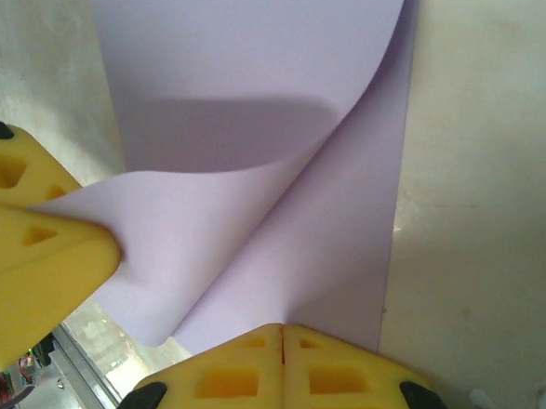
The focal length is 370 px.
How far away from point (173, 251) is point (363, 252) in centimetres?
4.4

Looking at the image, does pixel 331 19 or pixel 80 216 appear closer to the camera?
pixel 331 19

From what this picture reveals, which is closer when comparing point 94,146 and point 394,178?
point 394,178

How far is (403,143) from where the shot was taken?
2.37 inches

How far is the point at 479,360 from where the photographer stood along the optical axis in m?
0.06

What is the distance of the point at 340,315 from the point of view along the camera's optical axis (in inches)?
3.12

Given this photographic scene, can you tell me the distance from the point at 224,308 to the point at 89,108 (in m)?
0.10

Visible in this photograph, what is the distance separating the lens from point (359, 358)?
7.2 centimetres

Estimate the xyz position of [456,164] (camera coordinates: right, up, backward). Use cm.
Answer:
(2.8, 0.6, -5.5)

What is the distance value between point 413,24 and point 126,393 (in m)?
0.23

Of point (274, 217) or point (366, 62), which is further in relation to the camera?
point (274, 217)

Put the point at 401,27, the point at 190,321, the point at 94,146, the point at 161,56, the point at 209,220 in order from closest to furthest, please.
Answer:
the point at 401,27, the point at 209,220, the point at 161,56, the point at 190,321, the point at 94,146

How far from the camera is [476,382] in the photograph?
61 millimetres

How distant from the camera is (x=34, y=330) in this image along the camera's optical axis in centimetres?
8.4

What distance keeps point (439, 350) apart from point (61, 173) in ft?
0.30

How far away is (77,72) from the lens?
0.474ft

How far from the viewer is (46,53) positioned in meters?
0.16

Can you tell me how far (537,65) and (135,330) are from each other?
0.13m

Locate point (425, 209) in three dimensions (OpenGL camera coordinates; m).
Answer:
(0.025, -0.001, -0.060)

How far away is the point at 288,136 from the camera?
77mm

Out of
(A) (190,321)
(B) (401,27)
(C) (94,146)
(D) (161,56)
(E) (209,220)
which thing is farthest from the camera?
(C) (94,146)

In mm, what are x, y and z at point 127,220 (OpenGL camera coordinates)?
(-33, -4, -84)

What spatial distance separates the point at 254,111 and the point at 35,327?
2.75 inches
